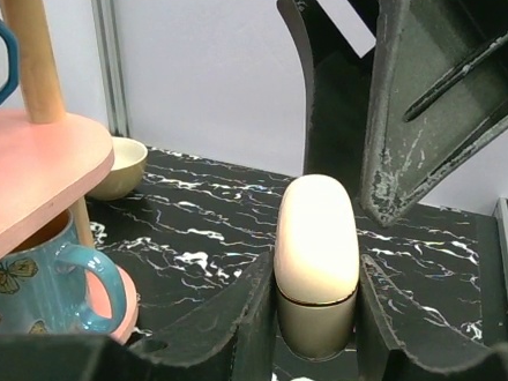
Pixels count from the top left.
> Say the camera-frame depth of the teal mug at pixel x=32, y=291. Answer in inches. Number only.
13.2
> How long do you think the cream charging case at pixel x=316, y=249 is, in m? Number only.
0.052
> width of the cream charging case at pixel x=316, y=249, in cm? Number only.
2.1
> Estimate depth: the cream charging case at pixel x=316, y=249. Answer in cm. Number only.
11.2
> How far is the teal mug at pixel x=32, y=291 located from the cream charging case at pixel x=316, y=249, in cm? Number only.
31.4
